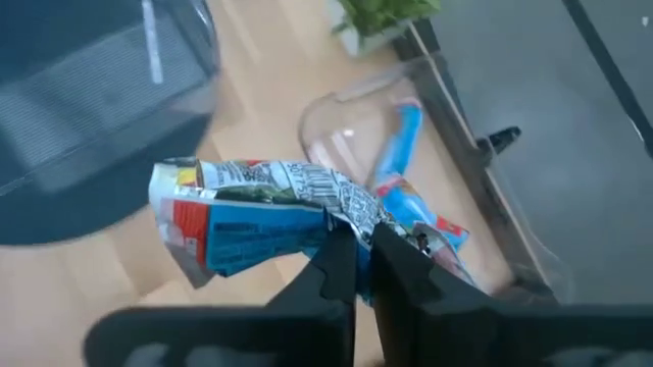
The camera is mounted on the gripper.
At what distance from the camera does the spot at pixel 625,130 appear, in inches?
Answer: Close to 54.7 inches.
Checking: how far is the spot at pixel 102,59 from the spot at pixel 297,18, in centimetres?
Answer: My estimate is 22.1 centimetres.
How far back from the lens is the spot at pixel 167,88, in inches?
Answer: Close to 14.3 inches.
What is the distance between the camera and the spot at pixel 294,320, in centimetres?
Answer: Looks like 3.4 centimetres.
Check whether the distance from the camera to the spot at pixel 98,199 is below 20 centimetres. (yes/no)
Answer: no
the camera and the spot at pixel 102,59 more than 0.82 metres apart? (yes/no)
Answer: no
